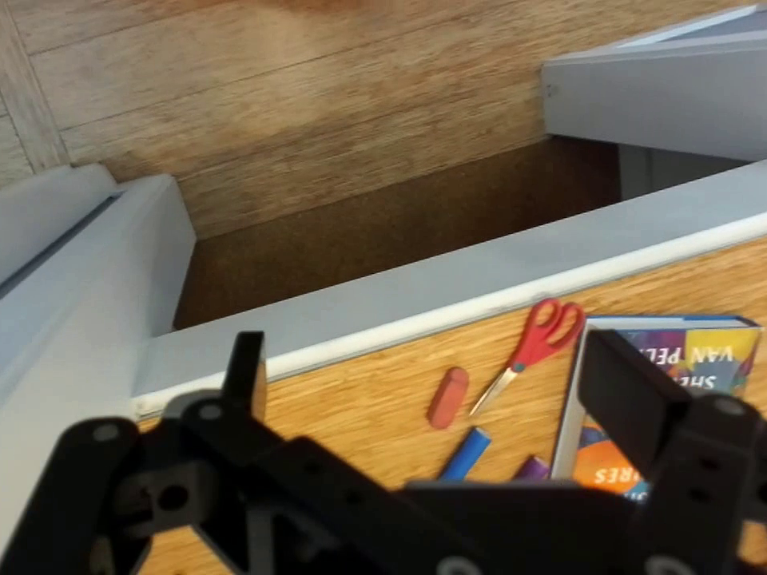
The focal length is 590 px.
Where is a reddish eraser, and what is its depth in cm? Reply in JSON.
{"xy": [447, 398], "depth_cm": 52.4}
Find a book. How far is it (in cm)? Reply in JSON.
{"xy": [711, 354], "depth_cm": 51.7}
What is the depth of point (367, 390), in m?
0.521
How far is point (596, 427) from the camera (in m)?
0.527
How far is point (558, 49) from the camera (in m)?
1.175
